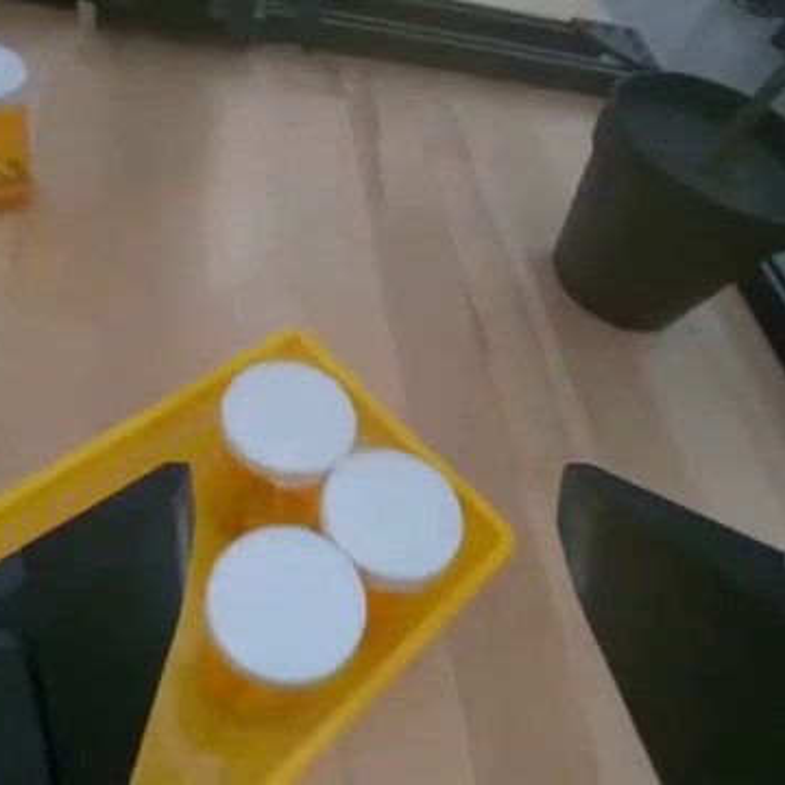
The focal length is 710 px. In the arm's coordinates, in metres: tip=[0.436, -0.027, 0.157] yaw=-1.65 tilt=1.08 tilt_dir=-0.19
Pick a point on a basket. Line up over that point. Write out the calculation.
Basket: at (201, 744)
Spot straight below the gripper: (225, 764)
Offset right in the image: about -0.008 m
Offset up in the image: about 0.005 m
Image right, in the arm's axes = (cos(yaw), sin(yaw)) = (cos(-1.65), sin(-1.65)) = (-0.079, -0.997)
Image up, in the arm's axes = (-sin(yaw), cos(yaw)) = (0.997, -0.079)
Move = offset right * image right + offset up * image up = -0.008 * (-0.079, -0.997) + 0.005 * (0.997, -0.079) = (0.006, 0.008) m
Goal = tip + move = (0.436, -0.027) + (0.006, 0.008) = (0.442, -0.019) m
Distance to move = sqrt(0.006^2 + 0.008^2) = 0.010 m
Lined up already (within 0.02 m)? 0.010 < 0.02, so yes
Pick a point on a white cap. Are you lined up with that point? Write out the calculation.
White cap: at (284, 596)
Spot straight below the gripper: (225, 764)
Offset right in the image: about 0.006 m
Offset up in the image: about 0.029 m
Image right, in the arm's axes = (cos(yaw), sin(yaw)) = (cos(-1.65), sin(-1.65)) = (-0.079, -0.997)
Image up, in the arm's axes = (-sin(yaw), cos(yaw)) = (0.997, -0.079)
Move = offset right * image right + offset up * image up = 0.006 * (-0.079, -0.997) + 0.029 * (0.997, -0.079) = (0.028, -0.008) m
Goal = tip + move = (0.436, -0.027) + (0.028, -0.008) = (0.464, -0.035) m
Distance to move = sqrt(0.028^2 + (-0.008)^2) = 0.029 m
Lined up (within 0.02 m)? 0.029 >= 0.02, so no
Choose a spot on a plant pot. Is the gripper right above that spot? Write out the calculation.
Plant pot: at (672, 227)
Spot straight below the gripper: (225, 764)
Offset right in the image: about 0.187 m
Offset up in the image: about 0.220 m
Image right, in the arm's axes = (cos(yaw), sin(yaw)) = (cos(-1.65), sin(-1.65)) = (-0.079, -0.997)
Image up, in the arm's axes = (-sin(yaw), cos(yaw)) = (0.997, -0.079)
Move = offset right * image right + offset up * image up = 0.187 * (-0.079, -0.997) + 0.220 * (0.997, -0.079) = (0.205, -0.204) m
Goal = tip + move = (0.436, -0.027) + (0.205, -0.204) = (0.641, -0.231) m
Distance to move = sqrt(0.205^2 + (-0.204)^2) = 0.289 m
Lined up (within 0.02 m)? 0.289 >= 0.02, so no
